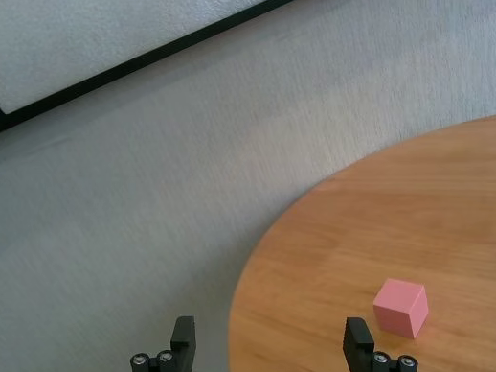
**For a two-finger grasp, how wide is the pink cube?
A. 23 millimeters
B. 43 millimeters**
B

**Depth estimate for the pink cube, please.
A. 286 millimeters
B. 187 millimeters**
A

